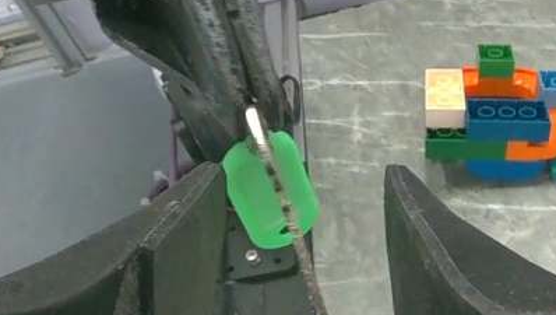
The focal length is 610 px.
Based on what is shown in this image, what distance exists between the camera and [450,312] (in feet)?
0.232

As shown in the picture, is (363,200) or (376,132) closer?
(363,200)

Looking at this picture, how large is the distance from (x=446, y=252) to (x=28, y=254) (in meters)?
0.576

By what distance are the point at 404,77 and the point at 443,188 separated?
5.87 inches

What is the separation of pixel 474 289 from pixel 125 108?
66.6 centimetres

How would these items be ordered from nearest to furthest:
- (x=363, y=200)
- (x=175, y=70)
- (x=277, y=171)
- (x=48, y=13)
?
(x=277, y=171), (x=175, y=70), (x=363, y=200), (x=48, y=13)

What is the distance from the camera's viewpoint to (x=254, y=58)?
0.474 feet

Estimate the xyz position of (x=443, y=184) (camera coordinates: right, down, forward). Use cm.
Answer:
(14.3, 2.3, 51.5)

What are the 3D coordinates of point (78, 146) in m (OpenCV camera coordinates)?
(-0.217, -0.014, 0.684)

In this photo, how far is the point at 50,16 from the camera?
2.452 feet

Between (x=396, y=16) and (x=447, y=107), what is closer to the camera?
(x=447, y=107)

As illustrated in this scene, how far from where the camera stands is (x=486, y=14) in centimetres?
64.1

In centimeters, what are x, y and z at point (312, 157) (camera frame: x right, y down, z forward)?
(3.4, -0.1, 58.1)

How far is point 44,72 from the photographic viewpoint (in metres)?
0.807

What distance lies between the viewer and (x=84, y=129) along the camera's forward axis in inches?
27.52

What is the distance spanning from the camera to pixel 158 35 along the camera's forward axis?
18.3 cm

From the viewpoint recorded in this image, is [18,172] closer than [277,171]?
No

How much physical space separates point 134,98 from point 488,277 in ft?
2.184

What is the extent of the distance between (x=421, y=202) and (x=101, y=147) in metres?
0.598

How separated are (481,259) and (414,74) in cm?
54.7

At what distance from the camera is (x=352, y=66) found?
0.648 meters

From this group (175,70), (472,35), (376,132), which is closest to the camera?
(175,70)

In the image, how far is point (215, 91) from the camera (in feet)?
0.496
